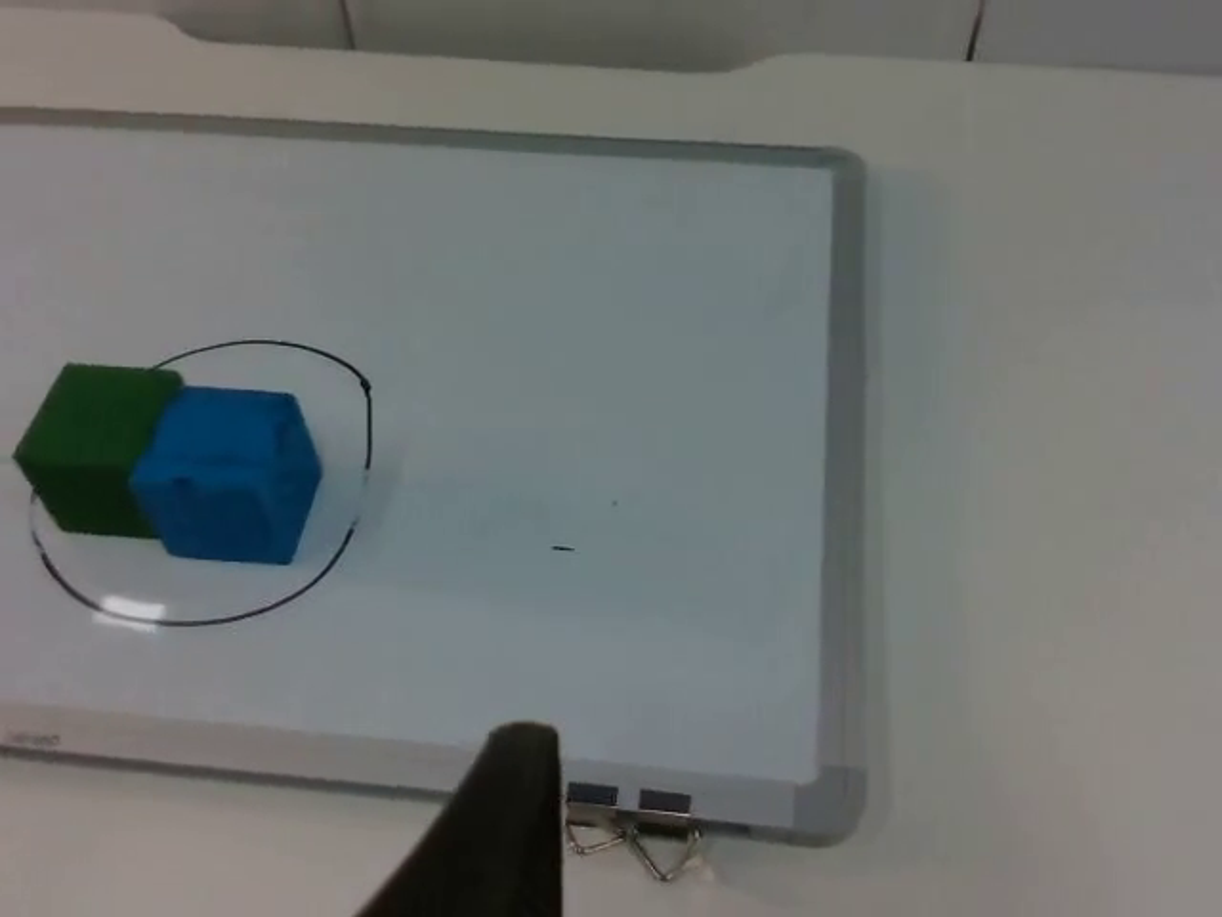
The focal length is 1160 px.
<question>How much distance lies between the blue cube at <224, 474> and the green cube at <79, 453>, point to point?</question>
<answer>My estimate is 6.0 cm.</answer>
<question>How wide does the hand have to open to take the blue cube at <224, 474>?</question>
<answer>roughly 7.4 cm</answer>
